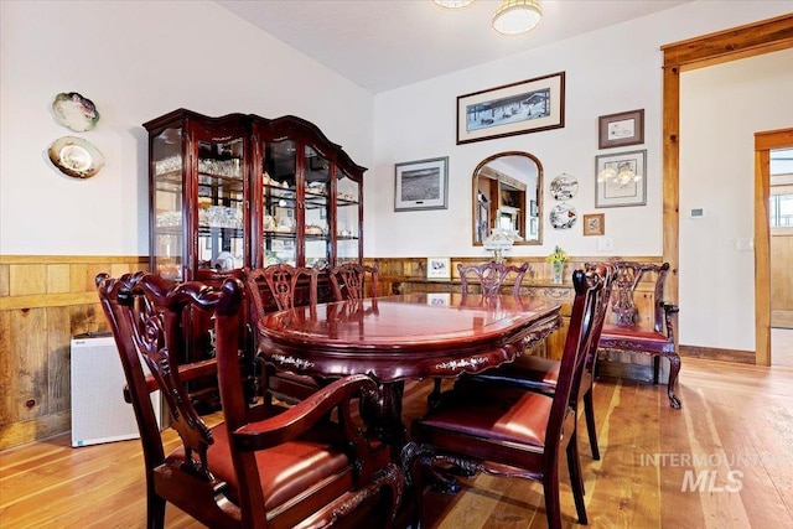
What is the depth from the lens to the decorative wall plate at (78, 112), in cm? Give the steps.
Edges: (52, 112), (99, 112)
Actual size across the view ≈ 26.6 cm
Size in pixels = 99 − 52 = 47 px
Focal length ≈ 410 px
Distance = focal length × actual size / size in pixels = 410 × 26.6 / 47 = 232.0 cm
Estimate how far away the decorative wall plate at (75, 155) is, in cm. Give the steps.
Edges: (48, 157), (103, 157)
Actual size across the view ≈ 31.3 cm
Size in pixels = 103 − 48 = 55 px
Distance = focal length × actual size / size in pixels = 410 × 31.3 / 55 = 233.3 cm
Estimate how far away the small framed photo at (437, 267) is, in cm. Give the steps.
Edges: (426, 269), (451, 269)
Actual size across the view ≈ 24.0 cm
Size in pixels = 451 − 426 = 25 px
Distance = focal length × actual size / size in pixels = 410 × 24.0 / 25 = 393.6 cm
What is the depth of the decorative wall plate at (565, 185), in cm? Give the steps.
Edges: (549, 187), (578, 187)
Actual size across the view ≈ 25.1 cm
Size in pixels = 578 − 549 = 29 px
Distance = focal length × actual size / size in pixels = 410 × 25.1 / 29 = 354.9 cm
